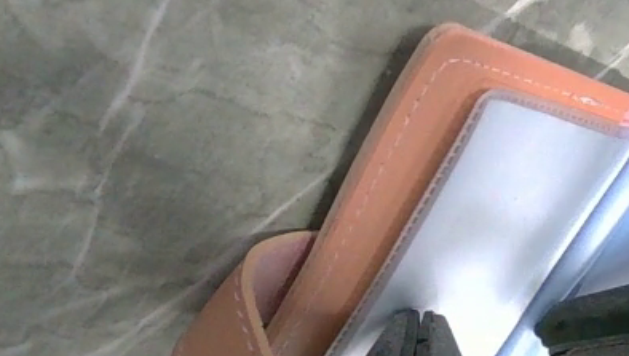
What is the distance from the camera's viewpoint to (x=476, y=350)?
0.168 m

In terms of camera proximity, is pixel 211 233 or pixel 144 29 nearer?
pixel 144 29

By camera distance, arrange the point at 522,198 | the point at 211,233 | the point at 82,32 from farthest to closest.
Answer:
the point at 522,198
the point at 211,233
the point at 82,32

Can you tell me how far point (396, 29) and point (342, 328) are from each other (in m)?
0.061

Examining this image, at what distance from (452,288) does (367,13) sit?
68 mm

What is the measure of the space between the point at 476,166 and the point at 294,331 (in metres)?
0.045

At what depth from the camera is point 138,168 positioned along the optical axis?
0.101 metres

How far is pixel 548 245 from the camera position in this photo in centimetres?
15.3

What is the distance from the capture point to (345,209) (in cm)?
11.8

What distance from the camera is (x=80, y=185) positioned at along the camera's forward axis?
0.326ft

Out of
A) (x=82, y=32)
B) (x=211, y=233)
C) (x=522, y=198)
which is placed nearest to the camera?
(x=82, y=32)

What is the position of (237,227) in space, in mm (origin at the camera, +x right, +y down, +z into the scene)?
(-12, 8, 115)

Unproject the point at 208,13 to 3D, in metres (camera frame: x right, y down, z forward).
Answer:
(-0.013, -0.020, 0.093)

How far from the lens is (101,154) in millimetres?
98

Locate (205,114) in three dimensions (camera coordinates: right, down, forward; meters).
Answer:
(-0.014, -0.009, 0.101)

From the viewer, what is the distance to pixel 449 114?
115mm

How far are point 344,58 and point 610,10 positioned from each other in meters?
0.056

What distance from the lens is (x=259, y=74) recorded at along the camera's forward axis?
10.1cm

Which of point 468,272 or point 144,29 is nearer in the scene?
point 144,29

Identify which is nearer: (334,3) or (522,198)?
(334,3)

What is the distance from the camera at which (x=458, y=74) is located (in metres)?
0.110
